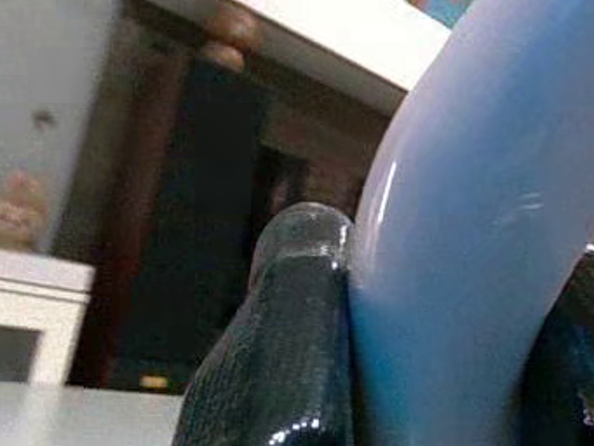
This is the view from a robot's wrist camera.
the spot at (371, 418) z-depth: 3in
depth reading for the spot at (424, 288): 3in
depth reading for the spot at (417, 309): 3in
